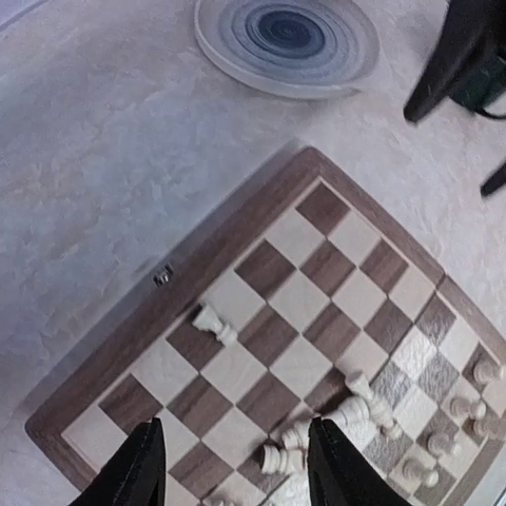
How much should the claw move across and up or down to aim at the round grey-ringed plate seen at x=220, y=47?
0.009m left / 0.121m up

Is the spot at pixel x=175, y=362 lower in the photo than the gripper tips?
no

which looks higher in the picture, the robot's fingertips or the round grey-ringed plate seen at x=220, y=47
the round grey-ringed plate seen at x=220, y=47

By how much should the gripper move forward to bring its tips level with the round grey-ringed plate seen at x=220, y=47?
0.295m

